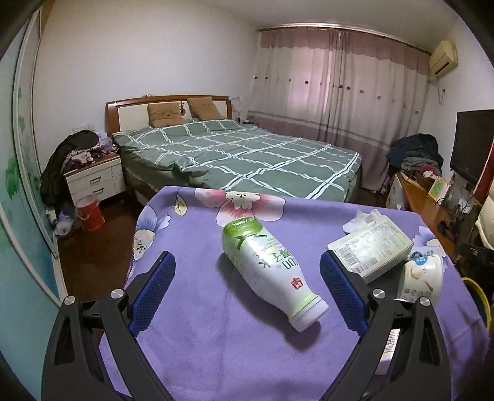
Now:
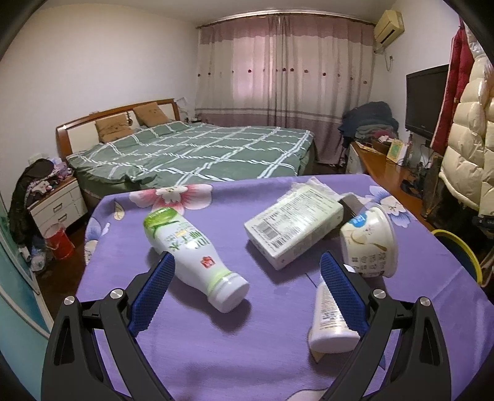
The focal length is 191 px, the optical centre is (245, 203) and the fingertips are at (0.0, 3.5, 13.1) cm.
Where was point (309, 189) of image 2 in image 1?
[386, 221]
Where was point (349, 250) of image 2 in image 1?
[406, 281]
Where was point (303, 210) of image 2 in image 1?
[380, 241]
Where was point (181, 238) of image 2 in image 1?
[272, 256]
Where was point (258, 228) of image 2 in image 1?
[340, 252]
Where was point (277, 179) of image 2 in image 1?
[344, 205]
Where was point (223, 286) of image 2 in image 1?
[310, 310]
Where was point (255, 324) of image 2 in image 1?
[324, 345]
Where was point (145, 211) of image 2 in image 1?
[211, 211]
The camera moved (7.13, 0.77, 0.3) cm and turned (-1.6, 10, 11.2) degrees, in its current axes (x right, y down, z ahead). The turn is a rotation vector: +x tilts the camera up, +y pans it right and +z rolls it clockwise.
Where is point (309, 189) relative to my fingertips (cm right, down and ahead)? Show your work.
In image 1: (386, 221)
Lens distortion: too large to triangulate
Depth by eye ≈ 26.0 cm
Right of the camera ≈ 9.2 cm
Down from the camera ≈ -1.9 cm
Offset = (right, down, depth) − fingertips = (9.2, -1.9, 26.0) − (0.0, 3.5, 13.1) = (9.2, -5.4, 12.9) cm
Between the fingers? no
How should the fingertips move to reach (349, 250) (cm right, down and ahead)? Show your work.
In image 1: (406, 281)
Lens distortion: too large to triangulate
Depth by eye ≈ 17.5 cm
Right of the camera ≈ 11.1 cm
Down from the camera ≈ 4.9 cm
Offset = (right, down, depth) − fingertips = (11.1, 4.9, 17.5) − (0.0, 3.5, 13.1) = (11.1, 1.4, 4.4) cm
Between the fingers? no
